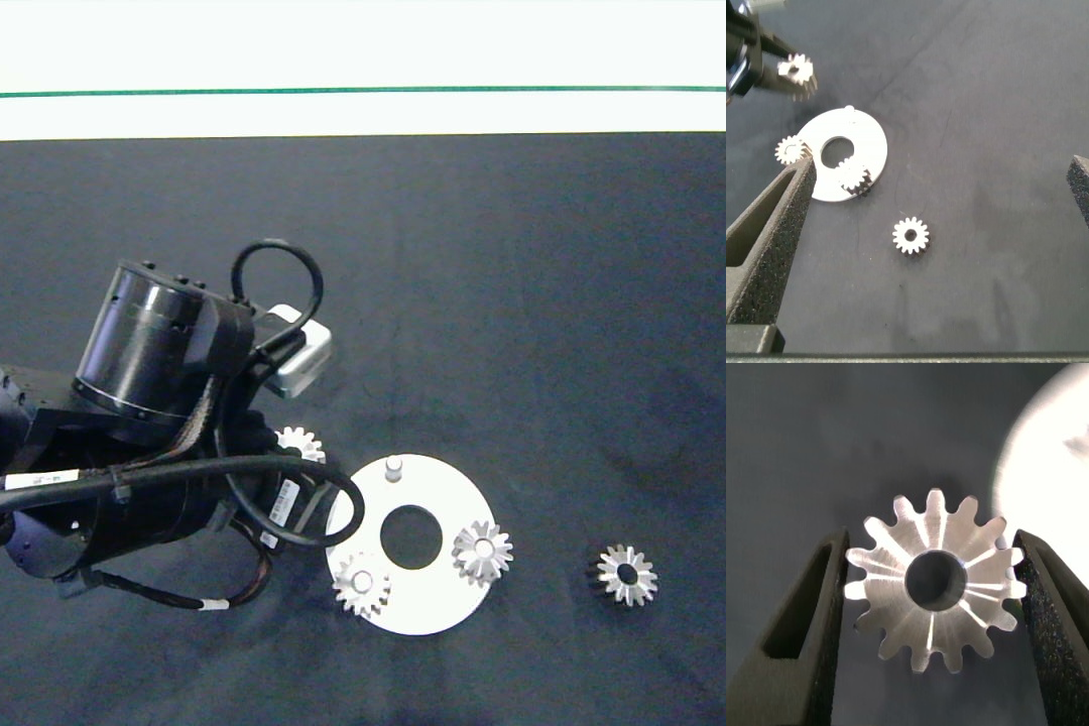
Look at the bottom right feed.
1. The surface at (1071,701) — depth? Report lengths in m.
About 0.082 m.
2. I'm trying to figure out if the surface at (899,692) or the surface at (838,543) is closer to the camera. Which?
The surface at (838,543).
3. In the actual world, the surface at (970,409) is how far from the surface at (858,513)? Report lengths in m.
About 0.067 m.
